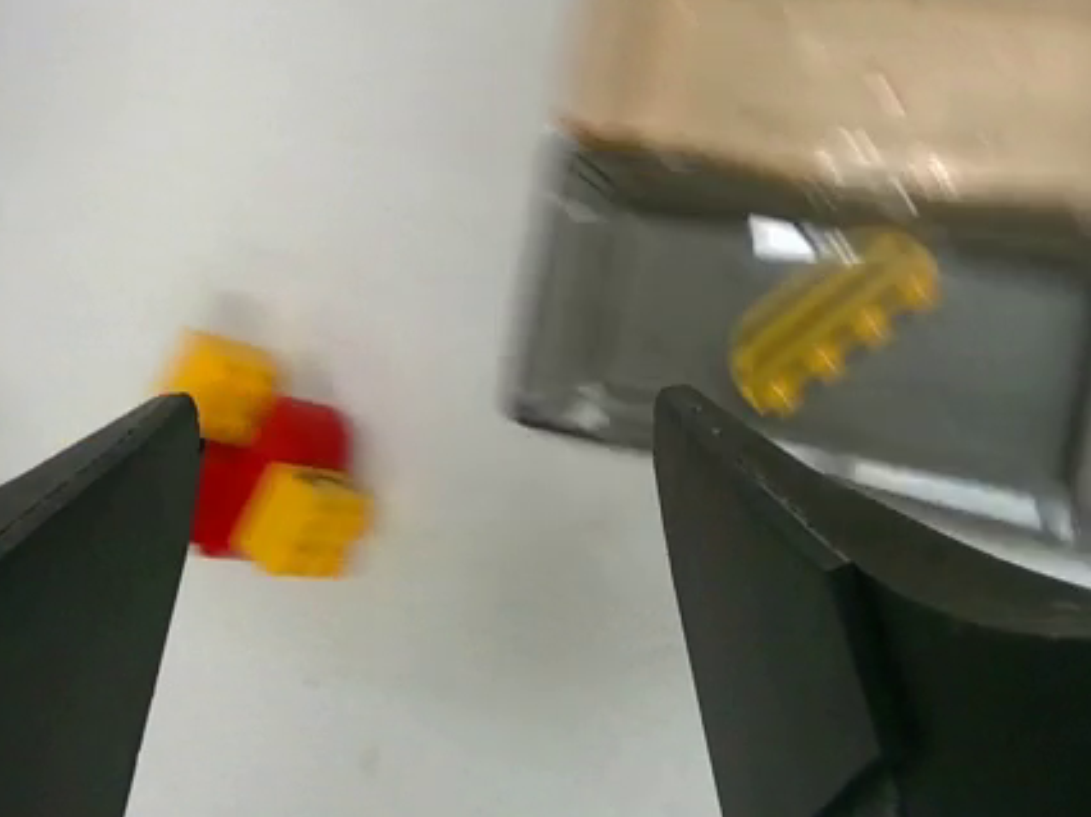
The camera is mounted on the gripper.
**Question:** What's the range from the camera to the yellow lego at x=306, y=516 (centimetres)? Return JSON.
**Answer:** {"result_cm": 32.8}

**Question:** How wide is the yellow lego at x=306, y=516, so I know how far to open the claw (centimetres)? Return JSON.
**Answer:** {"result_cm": 3.6}

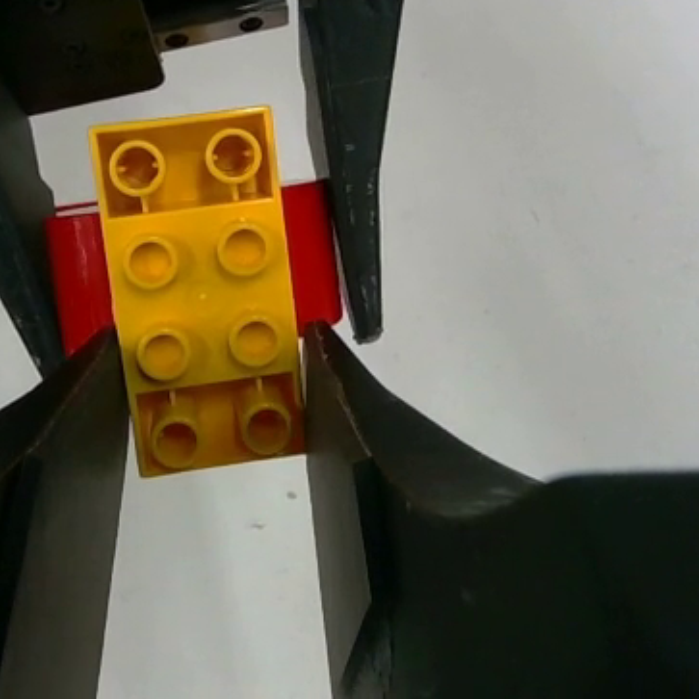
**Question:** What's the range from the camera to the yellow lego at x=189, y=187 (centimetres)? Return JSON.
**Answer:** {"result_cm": 13.8}

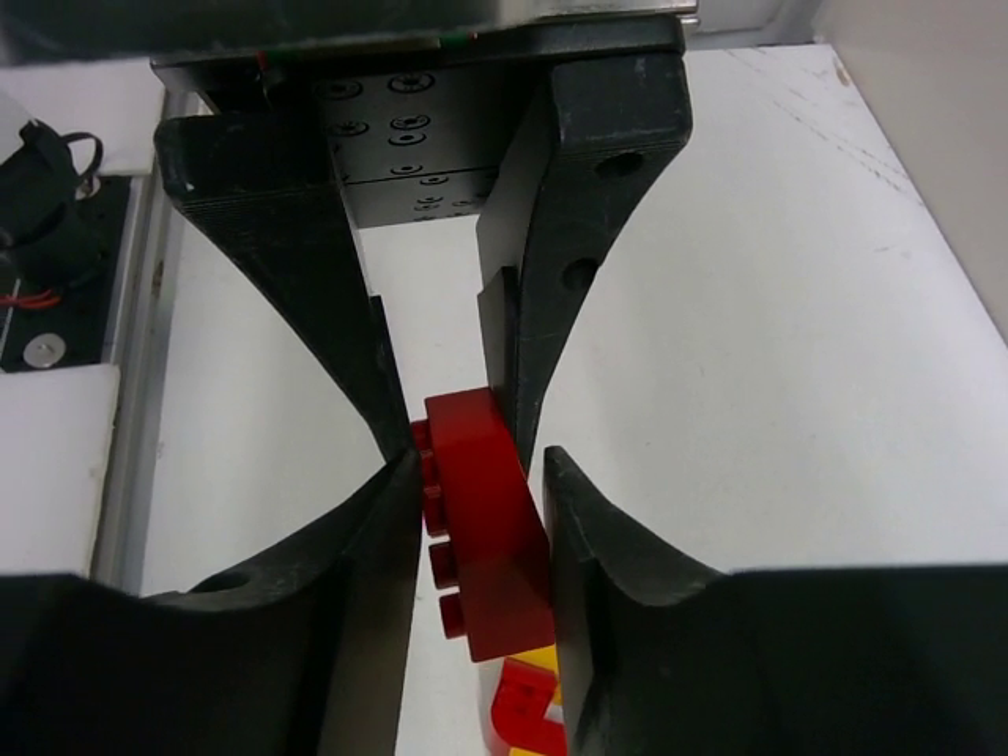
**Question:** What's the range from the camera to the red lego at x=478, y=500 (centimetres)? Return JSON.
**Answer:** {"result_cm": 14.4}

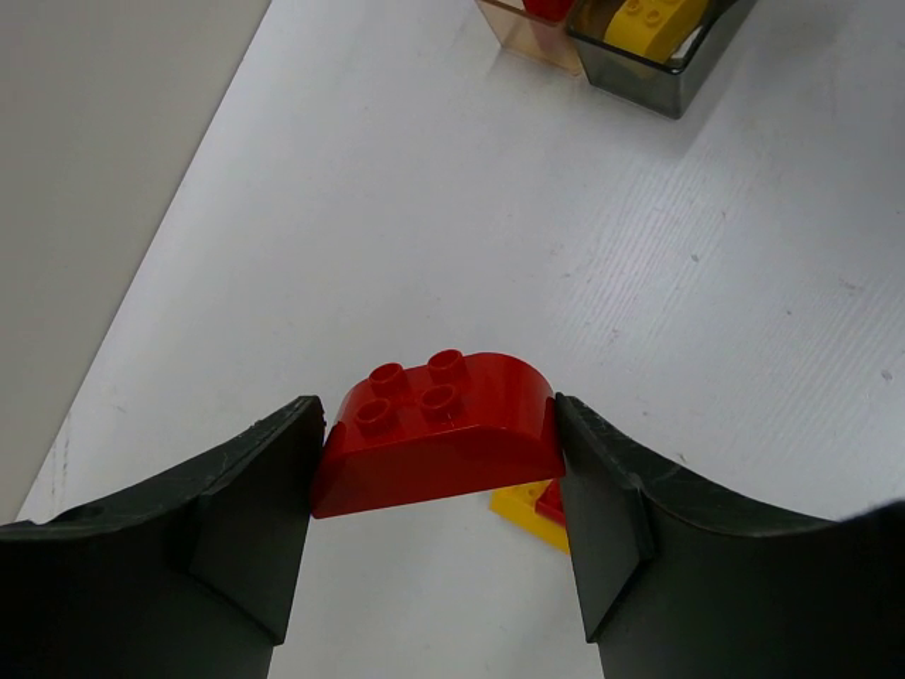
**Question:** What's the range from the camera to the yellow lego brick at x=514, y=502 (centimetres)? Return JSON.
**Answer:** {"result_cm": 34.9}

